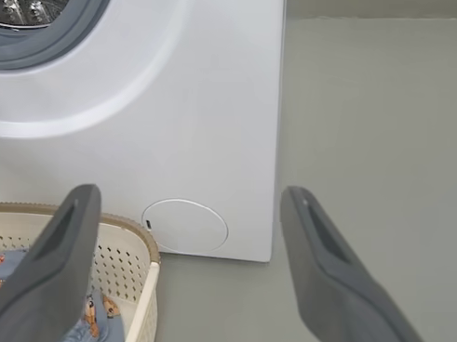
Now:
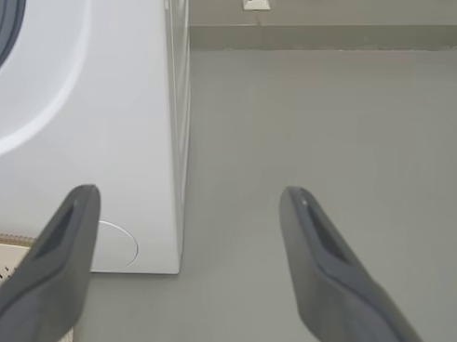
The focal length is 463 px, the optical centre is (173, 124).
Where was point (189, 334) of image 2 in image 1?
[285, 329]
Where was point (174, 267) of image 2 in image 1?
[266, 254]
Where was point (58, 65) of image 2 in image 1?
[155, 28]
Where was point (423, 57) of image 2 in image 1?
out of view
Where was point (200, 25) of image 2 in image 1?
out of view
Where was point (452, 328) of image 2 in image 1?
out of view
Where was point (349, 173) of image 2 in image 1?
out of view
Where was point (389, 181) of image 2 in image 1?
out of view
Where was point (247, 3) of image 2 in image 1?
out of view
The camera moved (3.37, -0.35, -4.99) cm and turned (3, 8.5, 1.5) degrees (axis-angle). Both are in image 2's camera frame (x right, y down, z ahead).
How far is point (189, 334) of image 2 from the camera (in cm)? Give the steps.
Match in image 1: (285, 329)
Lens distortion: small
Corrected for the turn = (285, 329) rotated by (-3, -8.5, -1.5) degrees = (222, 351)
Parallax in x = 222 - 189 = 33 px
Pixels from centre = 222 - 173 = 49 px
Depth = (focal length × move right - pixels from centre × move ahead) / parallax = (463 × 3.37 - 49 × (-4.99)) / 33 = (1560.31 - (-244.51)) / 33 = 1804.82 / 33 = 54.7 cm
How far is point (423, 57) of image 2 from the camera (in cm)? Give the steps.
Match in image 1: out of view, so can't triangulate
Depth ≈ 101.3 cm
